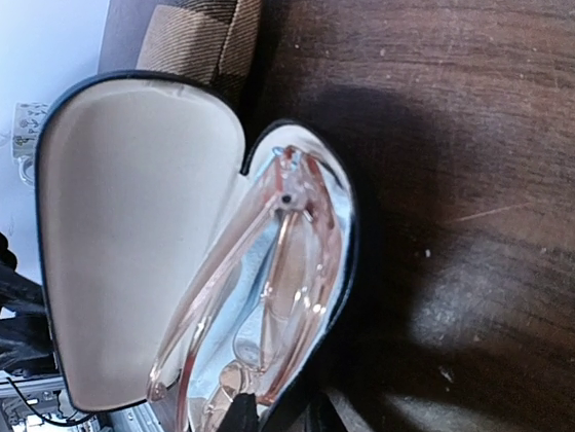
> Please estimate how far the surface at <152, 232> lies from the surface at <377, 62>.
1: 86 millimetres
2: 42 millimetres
1
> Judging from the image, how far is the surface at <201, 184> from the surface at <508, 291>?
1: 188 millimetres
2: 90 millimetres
2
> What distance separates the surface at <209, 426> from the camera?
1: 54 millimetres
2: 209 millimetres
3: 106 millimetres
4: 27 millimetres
3
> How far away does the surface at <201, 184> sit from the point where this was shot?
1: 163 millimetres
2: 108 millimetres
2
